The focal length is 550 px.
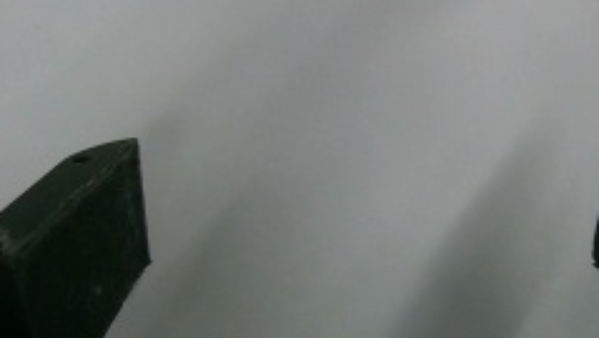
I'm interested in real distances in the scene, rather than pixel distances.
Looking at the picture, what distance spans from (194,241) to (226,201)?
0.036ft

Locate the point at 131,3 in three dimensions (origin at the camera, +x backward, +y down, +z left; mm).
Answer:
(-133, -41, 41)

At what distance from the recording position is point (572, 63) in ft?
0.441

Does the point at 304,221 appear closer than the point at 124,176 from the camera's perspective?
No

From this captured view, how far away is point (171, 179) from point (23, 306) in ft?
0.195

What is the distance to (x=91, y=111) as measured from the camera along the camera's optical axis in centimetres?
12.6

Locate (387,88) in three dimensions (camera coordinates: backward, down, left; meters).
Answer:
(-0.130, -0.019, -0.021)

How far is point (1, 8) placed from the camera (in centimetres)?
13.2

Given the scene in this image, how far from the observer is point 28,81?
0.127 meters

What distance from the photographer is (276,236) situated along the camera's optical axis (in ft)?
0.392

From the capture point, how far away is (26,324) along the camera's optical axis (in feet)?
0.214

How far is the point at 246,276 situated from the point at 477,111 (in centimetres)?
6.6

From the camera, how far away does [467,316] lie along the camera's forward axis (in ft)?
0.382

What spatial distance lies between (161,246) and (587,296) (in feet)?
0.306

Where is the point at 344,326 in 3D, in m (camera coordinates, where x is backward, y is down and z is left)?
(-0.115, 0.033, -0.009)

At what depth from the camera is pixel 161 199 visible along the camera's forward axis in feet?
0.396

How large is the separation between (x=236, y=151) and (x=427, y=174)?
4.4cm

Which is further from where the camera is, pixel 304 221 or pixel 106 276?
pixel 304 221

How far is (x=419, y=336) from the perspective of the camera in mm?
115
